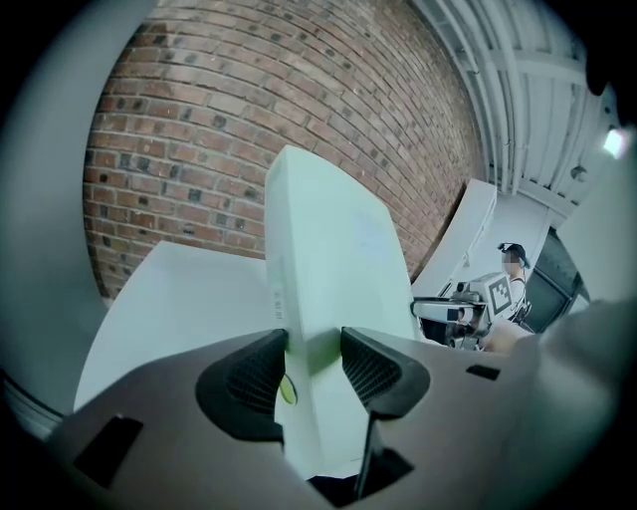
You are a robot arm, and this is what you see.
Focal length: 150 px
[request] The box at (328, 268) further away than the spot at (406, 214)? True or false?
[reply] false
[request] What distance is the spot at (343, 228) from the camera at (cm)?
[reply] Around 14.9cm.
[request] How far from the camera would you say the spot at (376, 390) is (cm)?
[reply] 6.9cm, roughly.
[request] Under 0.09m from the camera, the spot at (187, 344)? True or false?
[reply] false
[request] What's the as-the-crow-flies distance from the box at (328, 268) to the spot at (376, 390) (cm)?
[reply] Roughly 9.5cm.
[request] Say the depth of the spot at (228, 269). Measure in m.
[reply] It's about 0.433m away.
